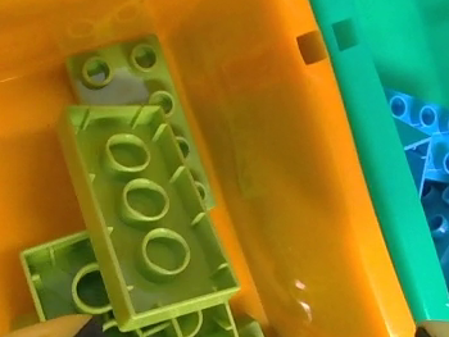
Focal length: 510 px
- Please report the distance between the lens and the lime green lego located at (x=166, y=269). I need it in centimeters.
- 13.1cm.
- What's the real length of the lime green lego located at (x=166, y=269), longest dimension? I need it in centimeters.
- 6.2cm.
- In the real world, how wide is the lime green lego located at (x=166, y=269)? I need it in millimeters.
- 32mm.
